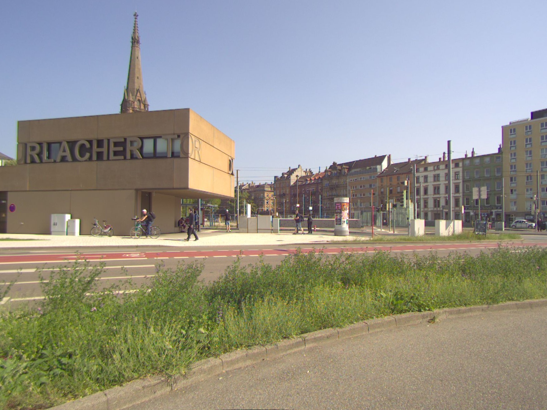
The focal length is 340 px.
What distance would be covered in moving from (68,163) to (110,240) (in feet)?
29.0

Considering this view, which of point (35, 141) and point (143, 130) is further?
point (35, 141)

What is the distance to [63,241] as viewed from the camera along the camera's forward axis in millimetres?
15103

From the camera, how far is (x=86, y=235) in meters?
18.6

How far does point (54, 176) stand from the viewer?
71.1 ft

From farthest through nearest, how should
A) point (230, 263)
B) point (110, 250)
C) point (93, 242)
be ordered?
point (93, 242) → point (110, 250) → point (230, 263)

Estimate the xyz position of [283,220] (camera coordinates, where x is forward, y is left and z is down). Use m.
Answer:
(53.05, -1.44, 2.37)

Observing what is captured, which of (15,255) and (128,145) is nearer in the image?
(15,255)

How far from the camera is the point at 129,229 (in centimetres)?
2055

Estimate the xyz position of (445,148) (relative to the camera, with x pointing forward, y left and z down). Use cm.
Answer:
(2651, -1312, -413)

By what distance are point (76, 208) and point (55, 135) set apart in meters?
4.97

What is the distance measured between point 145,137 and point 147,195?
3791 millimetres

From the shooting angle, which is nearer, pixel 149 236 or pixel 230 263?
pixel 230 263

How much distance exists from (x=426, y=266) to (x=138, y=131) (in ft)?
62.1

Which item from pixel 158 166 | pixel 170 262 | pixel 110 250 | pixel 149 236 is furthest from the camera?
pixel 158 166

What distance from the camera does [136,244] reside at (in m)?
15.6

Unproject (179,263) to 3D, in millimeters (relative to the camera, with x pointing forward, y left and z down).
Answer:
(9691, 2749, 1647)

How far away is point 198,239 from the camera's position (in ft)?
60.2

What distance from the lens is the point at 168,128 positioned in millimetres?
20295

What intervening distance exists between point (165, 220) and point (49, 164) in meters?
8.31

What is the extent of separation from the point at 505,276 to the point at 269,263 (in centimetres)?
600

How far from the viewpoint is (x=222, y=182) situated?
26175 millimetres

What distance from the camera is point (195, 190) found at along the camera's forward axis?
2290cm
